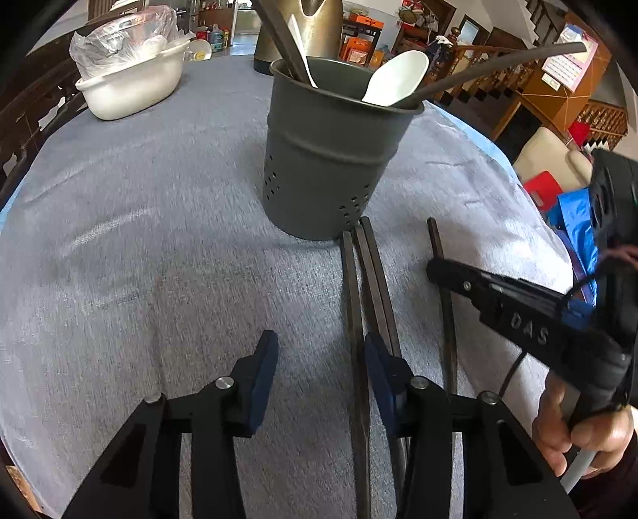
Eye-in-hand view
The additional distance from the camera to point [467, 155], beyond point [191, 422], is 24.4 cm.
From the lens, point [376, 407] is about 12.0 cm away.
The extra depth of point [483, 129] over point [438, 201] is 156.1 cm.
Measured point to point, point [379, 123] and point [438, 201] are 16.6 cm apart.
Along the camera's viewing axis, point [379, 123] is 8.8 cm out.
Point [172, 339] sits 11.3 cm from the camera.
